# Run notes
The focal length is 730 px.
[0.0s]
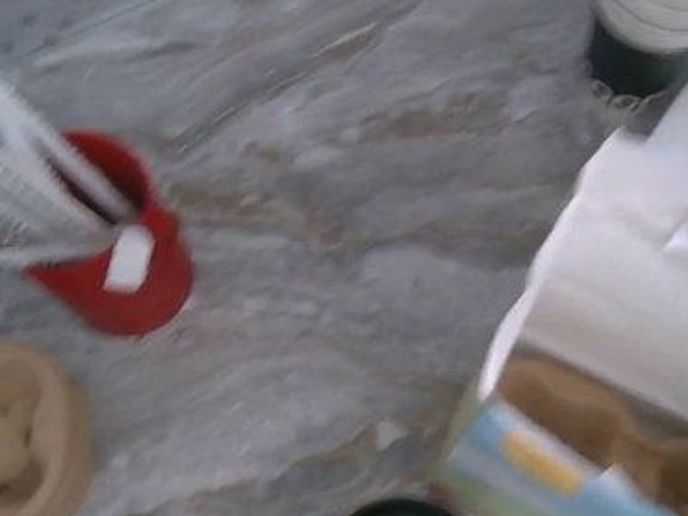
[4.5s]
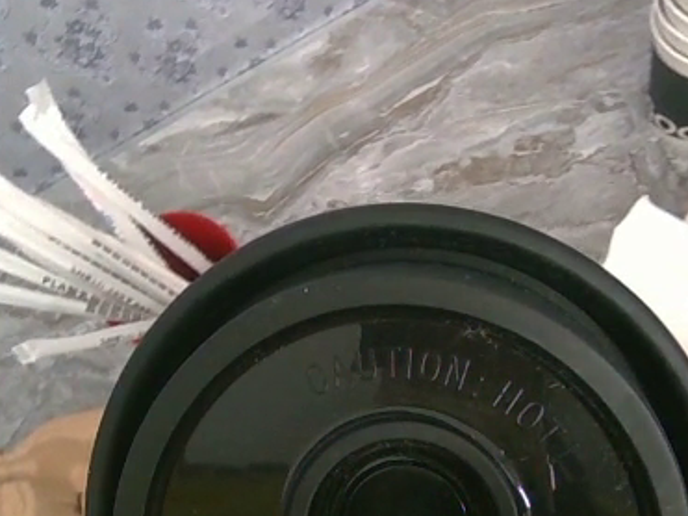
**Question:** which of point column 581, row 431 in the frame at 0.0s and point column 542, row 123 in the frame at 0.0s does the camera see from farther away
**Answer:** point column 542, row 123 in the frame at 0.0s

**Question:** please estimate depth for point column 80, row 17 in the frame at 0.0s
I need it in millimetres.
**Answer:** roughly 639 millimeters

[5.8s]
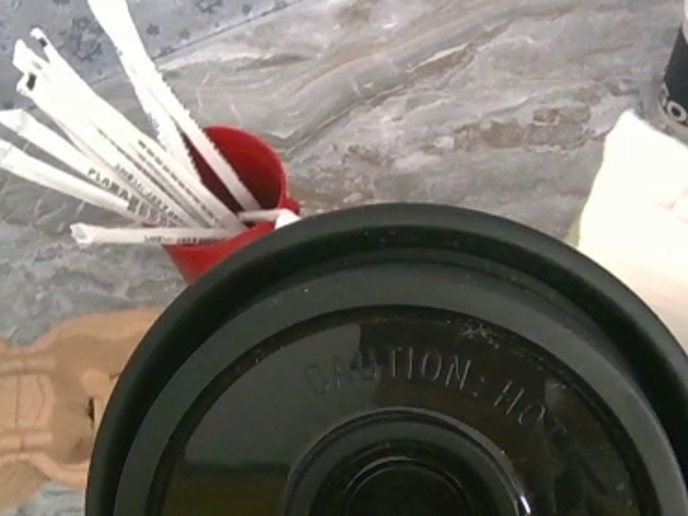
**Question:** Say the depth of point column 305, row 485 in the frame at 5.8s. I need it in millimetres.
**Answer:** roughly 83 millimeters

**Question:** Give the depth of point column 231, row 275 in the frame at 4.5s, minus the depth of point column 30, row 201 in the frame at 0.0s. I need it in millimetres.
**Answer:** -349 millimeters

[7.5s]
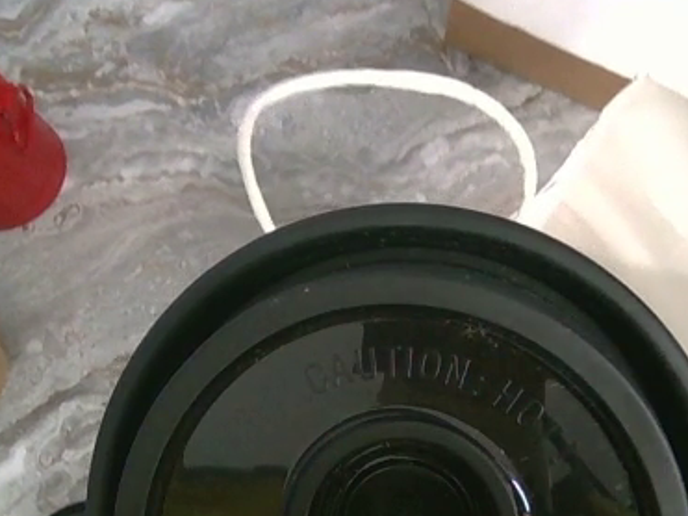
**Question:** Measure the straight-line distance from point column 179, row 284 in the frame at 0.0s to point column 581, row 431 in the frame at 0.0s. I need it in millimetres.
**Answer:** roughly 284 millimeters

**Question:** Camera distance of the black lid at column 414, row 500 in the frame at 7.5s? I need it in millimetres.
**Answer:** roughly 83 millimeters

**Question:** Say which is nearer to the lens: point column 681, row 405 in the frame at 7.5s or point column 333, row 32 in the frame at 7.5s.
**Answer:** point column 681, row 405 in the frame at 7.5s

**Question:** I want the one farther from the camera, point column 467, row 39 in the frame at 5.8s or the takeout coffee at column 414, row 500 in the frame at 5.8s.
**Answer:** point column 467, row 39 in the frame at 5.8s

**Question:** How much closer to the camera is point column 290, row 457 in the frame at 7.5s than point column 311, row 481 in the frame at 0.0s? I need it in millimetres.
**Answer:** 383 millimeters

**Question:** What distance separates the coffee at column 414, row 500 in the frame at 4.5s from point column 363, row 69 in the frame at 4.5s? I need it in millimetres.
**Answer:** roughly 617 millimeters

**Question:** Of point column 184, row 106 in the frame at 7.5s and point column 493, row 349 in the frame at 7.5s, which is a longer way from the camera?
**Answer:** point column 184, row 106 in the frame at 7.5s

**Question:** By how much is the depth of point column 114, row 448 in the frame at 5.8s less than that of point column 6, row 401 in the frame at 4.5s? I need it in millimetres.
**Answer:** 505 millimeters

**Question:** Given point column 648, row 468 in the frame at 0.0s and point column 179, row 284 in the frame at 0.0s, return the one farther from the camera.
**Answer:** point column 179, row 284 in the frame at 0.0s

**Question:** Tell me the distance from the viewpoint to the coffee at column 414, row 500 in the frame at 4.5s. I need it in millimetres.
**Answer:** roughly 83 millimeters

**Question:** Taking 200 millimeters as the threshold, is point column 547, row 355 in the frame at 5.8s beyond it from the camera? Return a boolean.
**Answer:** false

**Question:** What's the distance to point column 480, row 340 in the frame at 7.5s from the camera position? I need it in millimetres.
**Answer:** roughly 83 millimeters

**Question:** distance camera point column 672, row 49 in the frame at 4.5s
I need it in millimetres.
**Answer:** roughly 479 millimeters

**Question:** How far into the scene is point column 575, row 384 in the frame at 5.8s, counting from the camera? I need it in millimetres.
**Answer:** roughly 81 millimeters

